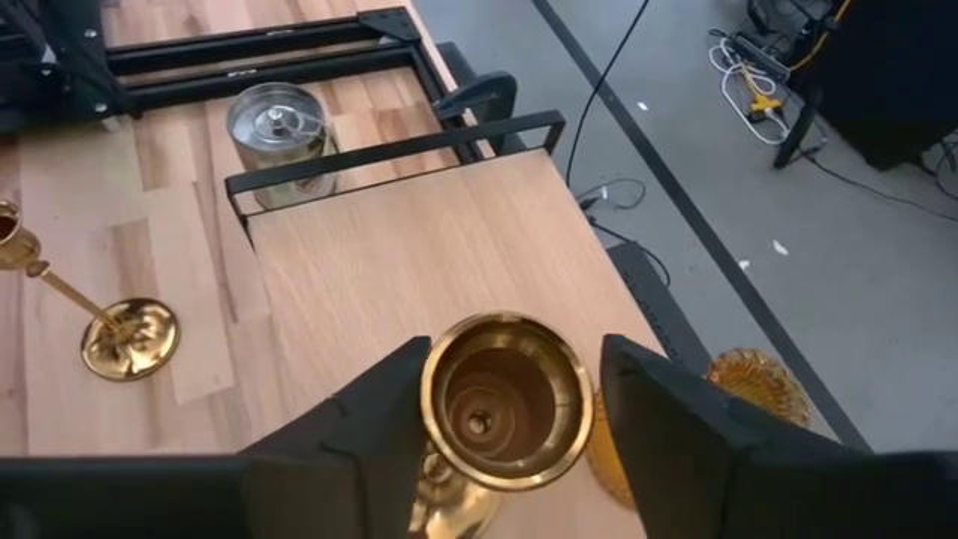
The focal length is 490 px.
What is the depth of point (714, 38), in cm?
215.1
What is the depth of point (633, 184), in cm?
167.0
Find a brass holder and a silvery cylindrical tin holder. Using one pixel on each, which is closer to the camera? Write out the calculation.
Brass holder: at (506, 387), depth ≈ 10.4 cm
Silvery cylindrical tin holder: at (277, 128), depth ≈ 38.8 cm
Depths: 10.4 < 38.8
Answer: brass holder
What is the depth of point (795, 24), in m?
2.149
